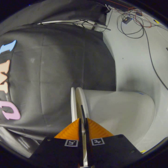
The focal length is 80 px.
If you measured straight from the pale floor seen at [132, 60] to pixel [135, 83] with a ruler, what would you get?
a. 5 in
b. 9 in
a.
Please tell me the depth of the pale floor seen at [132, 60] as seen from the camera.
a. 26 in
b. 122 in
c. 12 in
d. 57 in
c.
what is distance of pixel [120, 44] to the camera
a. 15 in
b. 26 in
a.
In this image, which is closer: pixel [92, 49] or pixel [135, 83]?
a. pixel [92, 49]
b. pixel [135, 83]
b.
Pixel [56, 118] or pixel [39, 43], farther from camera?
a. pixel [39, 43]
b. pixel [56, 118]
b.
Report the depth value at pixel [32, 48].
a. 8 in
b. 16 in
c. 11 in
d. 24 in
b.
